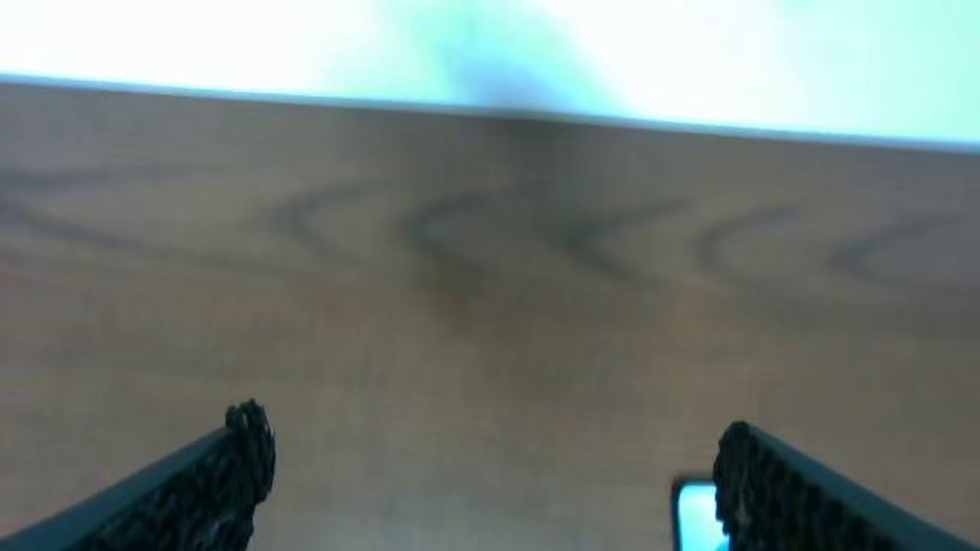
Question: Let me know the depth of the phone at [692, 525]. Report lengths in centimeters.
Answer: Estimated at 28.0 cm.

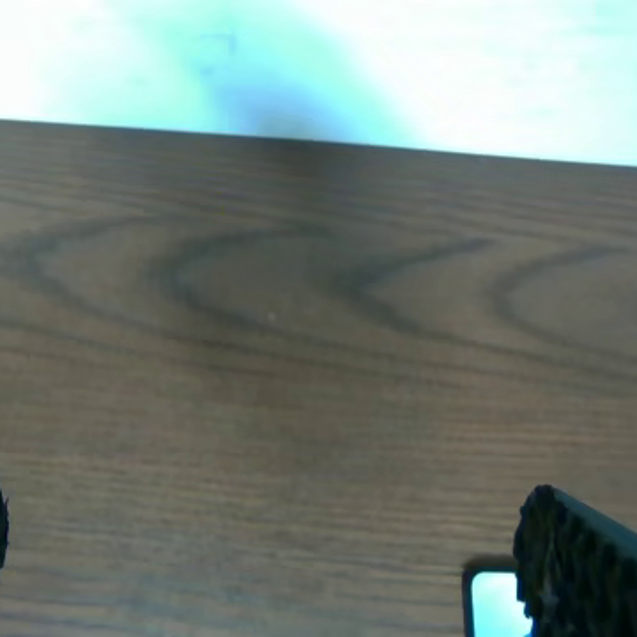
Question: Let me know the depth of the phone at [494, 611]. Report lengths in centimeters.
Answer: Estimated at 28.1 cm.

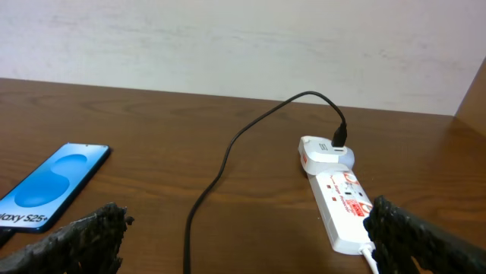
Question: Let me know the depth of the phone at [34, 204]. Report lengths in centimeters.
Answer: Estimated at 28.0 cm.

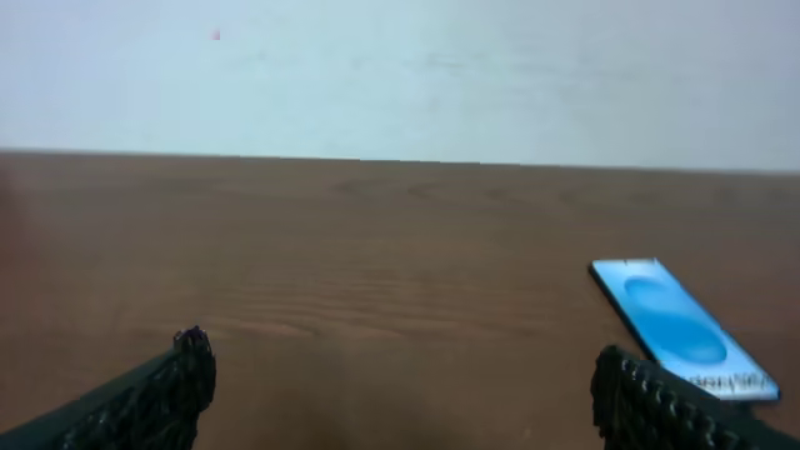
Question: Let me know the depth of the phone at [676, 330]. Report lengths in centimeters.
Answer: Estimated at 31.4 cm.

